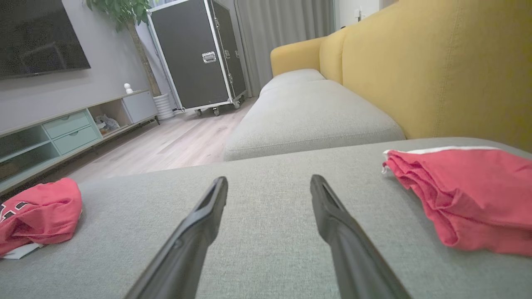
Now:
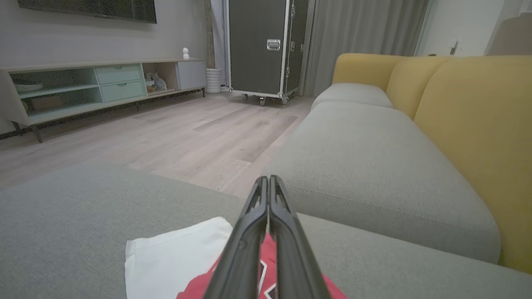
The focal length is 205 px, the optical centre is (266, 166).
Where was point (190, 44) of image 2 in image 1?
[129, 78]
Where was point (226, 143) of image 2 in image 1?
[192, 154]
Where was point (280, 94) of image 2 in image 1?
[230, 100]
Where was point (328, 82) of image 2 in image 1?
[270, 77]
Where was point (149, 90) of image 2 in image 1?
[102, 132]
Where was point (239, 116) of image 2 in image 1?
[198, 130]
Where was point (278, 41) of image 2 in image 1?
[212, 53]
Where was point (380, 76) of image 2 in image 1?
[311, 58]
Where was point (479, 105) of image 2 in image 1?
[371, 50]
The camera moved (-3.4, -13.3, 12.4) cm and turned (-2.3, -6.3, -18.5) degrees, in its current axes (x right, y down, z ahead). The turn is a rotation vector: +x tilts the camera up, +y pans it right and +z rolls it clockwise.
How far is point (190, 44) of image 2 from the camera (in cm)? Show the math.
Match in image 1: (129, 78)
Lens distortion: small
With the camera's turn undone = (129, 78) rotated by (2.3, 6.3, 18.5) degrees = (191, 39)
Shift in y = 39 - 44 = -5 px, too small to triangulate
Depth by eye ≈ 284.9 cm
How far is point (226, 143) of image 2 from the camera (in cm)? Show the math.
Match in image 1: (192, 154)
Lens distortion: small
With the camera's turn undone = (192, 154) rotated by (2.3, 6.3, 18.5) degrees = (225, 128)
Shift in y = 128 - 143 = -15 px
Pixels from centre = 128 - 166 = -38 px
Depth = (focal length · move down - pixels from centre · move ahead) / shift = (205 · (-13.3) - (-38) · 12.4) / (-15) = (-2726.5 - (-471.2)) / (-15) = -2255.3 / (-15) = 150.4 cm
